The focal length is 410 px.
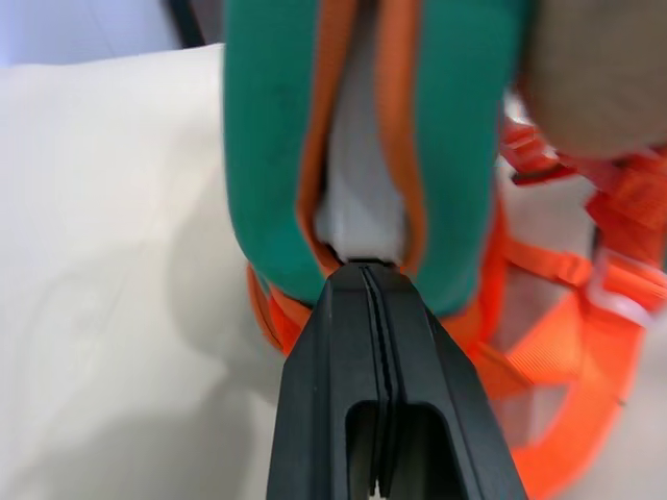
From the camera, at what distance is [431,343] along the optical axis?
0.067 m

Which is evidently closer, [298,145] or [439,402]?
[439,402]

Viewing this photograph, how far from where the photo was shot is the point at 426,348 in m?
0.066

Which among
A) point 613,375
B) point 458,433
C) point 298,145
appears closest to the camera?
point 458,433

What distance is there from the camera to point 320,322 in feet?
0.237

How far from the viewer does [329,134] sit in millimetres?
95

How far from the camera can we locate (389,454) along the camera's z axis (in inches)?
2.54

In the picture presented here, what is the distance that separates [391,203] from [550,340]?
0.423ft

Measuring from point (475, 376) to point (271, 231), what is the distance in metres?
0.064

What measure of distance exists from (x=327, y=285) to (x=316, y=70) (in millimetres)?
44

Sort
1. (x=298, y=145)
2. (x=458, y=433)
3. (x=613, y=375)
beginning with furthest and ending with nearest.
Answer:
(x=613, y=375) > (x=298, y=145) > (x=458, y=433)

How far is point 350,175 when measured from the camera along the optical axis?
9.7 cm

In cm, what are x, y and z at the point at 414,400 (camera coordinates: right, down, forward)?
(1.1, 2.1, 5.9)

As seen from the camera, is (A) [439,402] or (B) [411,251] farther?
(B) [411,251]

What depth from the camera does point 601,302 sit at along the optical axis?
0.593 feet

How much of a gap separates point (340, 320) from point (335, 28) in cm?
5.6

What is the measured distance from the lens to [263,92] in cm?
8.9

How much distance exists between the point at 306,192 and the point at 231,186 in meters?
0.020

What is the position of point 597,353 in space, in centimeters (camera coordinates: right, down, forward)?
(11.7, 4.5, 18.0)

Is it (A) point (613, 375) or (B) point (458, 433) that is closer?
(B) point (458, 433)

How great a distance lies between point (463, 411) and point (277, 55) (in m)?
0.074

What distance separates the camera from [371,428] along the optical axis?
61mm

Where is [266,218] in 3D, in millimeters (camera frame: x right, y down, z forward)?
(-17, -9, 107)
